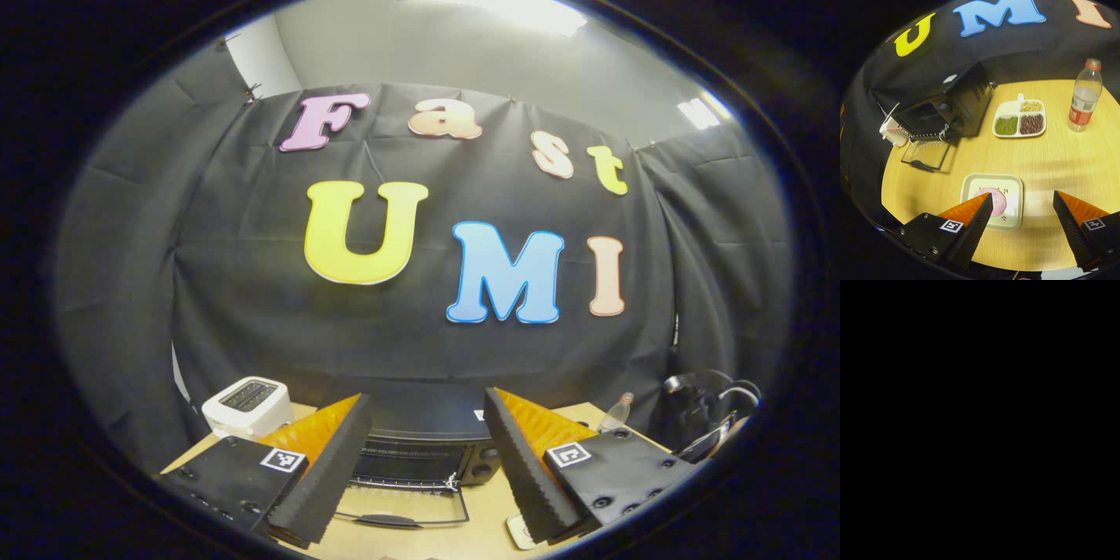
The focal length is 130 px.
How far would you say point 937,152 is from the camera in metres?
0.425

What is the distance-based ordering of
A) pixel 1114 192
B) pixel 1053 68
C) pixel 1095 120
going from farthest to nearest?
pixel 1053 68
pixel 1095 120
pixel 1114 192

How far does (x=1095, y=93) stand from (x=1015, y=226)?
0.339m

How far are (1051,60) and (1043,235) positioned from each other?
0.607 meters

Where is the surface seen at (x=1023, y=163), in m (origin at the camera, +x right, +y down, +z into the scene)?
(0.098, 0.062, 0.267)

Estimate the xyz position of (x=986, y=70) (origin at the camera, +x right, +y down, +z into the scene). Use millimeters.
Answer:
(-1, -334, 455)

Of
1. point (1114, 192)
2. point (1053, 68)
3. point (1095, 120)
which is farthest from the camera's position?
point (1053, 68)

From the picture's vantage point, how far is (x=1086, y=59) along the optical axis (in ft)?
0.802

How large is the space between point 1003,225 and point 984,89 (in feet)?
1.494

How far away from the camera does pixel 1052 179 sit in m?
0.215

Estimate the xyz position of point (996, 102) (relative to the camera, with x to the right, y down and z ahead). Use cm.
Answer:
(5.6, -16.1, 45.1)

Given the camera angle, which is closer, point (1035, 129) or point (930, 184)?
point (1035, 129)

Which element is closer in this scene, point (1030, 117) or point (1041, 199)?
point (1041, 199)

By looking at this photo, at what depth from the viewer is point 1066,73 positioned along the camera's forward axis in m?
0.345

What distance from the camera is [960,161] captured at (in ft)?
1.170

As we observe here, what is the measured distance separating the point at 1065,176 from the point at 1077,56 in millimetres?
485

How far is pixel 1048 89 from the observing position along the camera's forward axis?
0.382 meters

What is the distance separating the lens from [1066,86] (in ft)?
1.176

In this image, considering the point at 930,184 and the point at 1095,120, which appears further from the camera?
the point at 930,184

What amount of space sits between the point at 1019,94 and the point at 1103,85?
404 millimetres

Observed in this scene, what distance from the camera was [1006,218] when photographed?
0.687ft

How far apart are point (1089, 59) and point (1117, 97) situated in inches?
19.08

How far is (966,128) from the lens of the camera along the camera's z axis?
36.4cm
